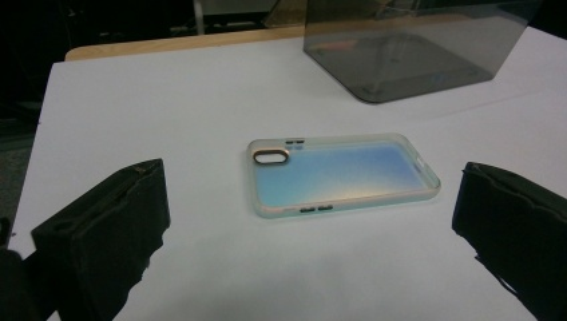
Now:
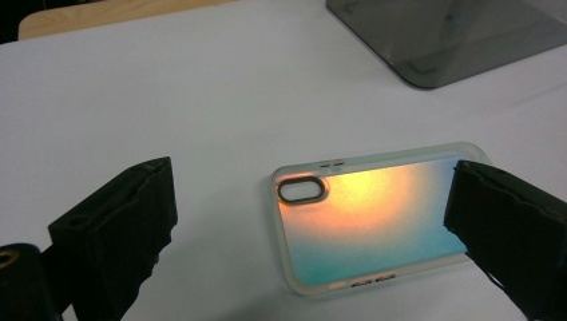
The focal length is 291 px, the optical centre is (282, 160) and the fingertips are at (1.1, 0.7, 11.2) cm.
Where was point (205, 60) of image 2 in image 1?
[207, 80]
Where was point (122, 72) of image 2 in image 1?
[143, 84]
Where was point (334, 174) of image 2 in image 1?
[297, 150]
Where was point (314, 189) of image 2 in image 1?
[281, 157]
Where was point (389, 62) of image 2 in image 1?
[346, 86]
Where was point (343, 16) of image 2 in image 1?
[316, 57]
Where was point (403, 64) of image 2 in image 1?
[357, 88]
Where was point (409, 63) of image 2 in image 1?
[362, 87]
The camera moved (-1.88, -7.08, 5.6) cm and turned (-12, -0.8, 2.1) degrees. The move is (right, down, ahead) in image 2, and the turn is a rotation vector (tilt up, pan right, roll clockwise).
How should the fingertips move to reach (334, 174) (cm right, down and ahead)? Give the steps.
Match in image 1: (297, 150)
Lens distortion: small
Corrected for the turn = (297, 150) rotated by (12, 0.8, -2.1) degrees = (300, 87)
Shift in y = 87 − 174 = -87 px
Pixels from centre = 87 − 160 = -73 px
Depth = (focal length × move down − pixels from centre × move ahead) / shift = (291 × (-7.08) − (-73) × 5.6) / (-87) = (-2060.28 − (-408.8)) / (-87) = -1651.48 / (-87) = 19.0 cm
Right of the camera = (x − centre x) × depth / focal length = (334 − 282) × 19.0 / 291 = 3.4 cm
Down from the camera = (y − centre y) × depth / focal length = (174 − 160) × 19.0 / 291 = 0.9 cm
From the fingertips = (right, down, depth) − fingertips = (3.4, 0.9, 19.0) − (1.1, 0.7, 11.2) = (2.3, 0.2, 7.8) cm
Between the fingers? no
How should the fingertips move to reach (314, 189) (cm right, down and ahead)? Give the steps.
Match in image 1: (281, 157)
Lens distortion: small
Corrected for the turn = (281, 157) rotated by (12, 0.8, -2.1) degrees = (284, 95)
Shift in y = 95 − 189 = -94 px
Pixels from centre = 95 − 160 = -65 px
Depth = (focal length × move down − pixels from centre × move ahead) / shift = (291 × (-7.08) − (-65) × 5.6) / (-94) = (-2060.28 − (-364)) / (-94) = -1696.28 / (-94) = 18.0 cm
Right of the camera = (x − centre x) × depth / focal length = (314 − 282) × 18.0 / 291 = 2.0 cm
Down from the camera = (y − centre y) × depth / focal length = (189 − 160) × 18.0 / 291 = 1.8 cm
From the fingertips = (right, down, depth) − fingertips = (2.0, 1.8, 18.0) − (1.1, 0.7, 11.2) = (0.9, 1.1, 6.8) cm
Between the fingers? no
